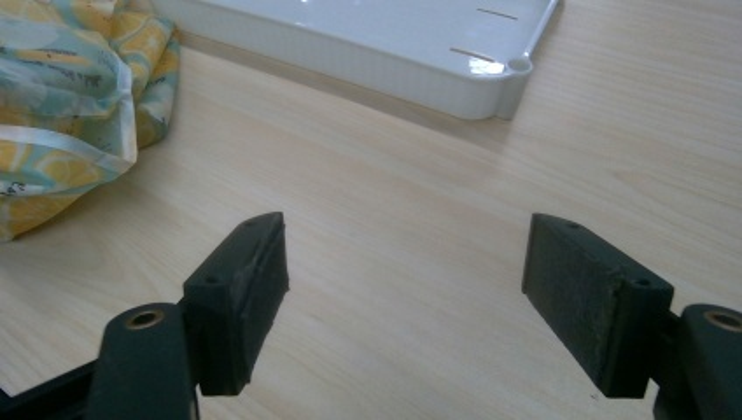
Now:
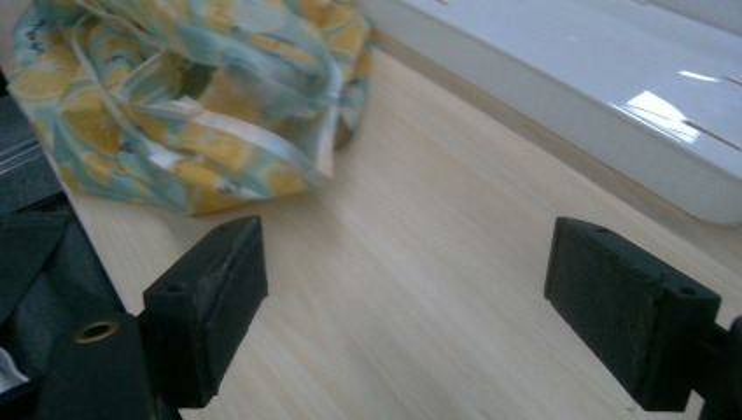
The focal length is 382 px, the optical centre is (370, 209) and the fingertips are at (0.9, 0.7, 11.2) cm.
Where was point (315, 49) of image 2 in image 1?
[97, 54]
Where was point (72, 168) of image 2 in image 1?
out of view
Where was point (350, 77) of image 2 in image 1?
[147, 74]
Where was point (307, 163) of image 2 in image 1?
[97, 152]
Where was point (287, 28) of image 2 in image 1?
[62, 40]
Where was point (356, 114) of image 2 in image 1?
[165, 107]
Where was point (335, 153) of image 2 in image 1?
[138, 142]
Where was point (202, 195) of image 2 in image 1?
[10, 213]
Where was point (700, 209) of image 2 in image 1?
[462, 110]
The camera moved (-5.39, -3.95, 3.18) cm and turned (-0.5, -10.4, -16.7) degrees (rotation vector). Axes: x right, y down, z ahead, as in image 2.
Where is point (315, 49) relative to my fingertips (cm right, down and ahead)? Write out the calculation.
In image 1: (97, 54)
Lens distortion: small
Without the rotation = (97, 54) rotated by (0.5, 10.4, 16.7) degrees = (238, 8)
Disparity in x = 238 - 315 = -77 px
Pixels from centre = 238 - 370 = -132 px
Depth = (focal length × move right - pixels from centre × move ahead) / disparity = (382 × (-5.39) - (-132) × 3.18) / (-77) = (-2058.98 - (-419.76)) / (-77) = -1639.22 / (-77) = 21.3 cm
Right of the camera = (x - centre x) × depth / focal length = (315 - 370) × 21.3 / 382 = -3.1 cm
Down from the camera = (y - centre y) × depth / focal length = (49 - 209) × 21.3 / 382 = -8.9 cm
From the fingertips = (right, down, depth) - fingertips = (-3.1, -8.9, 21.3) - (0.9, 0.7, 11.2) = (-4.0, -9.6, 10.1) cm
Between the fingers? no
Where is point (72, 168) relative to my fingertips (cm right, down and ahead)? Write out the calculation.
In image 1: out of view, so can't triangulate
Depth ≈ 21.5 cm
Right of the camera ≈ -17.0 cm
Down from the camera ≈ -2.3 cm
From the fingertips = (right, down, depth) - fingertips = (-17.0, -2.3, 21.5) - (0.9, 0.7, 11.2) = (-17.9, -3.0, 10.3) cm
Between the fingers? no
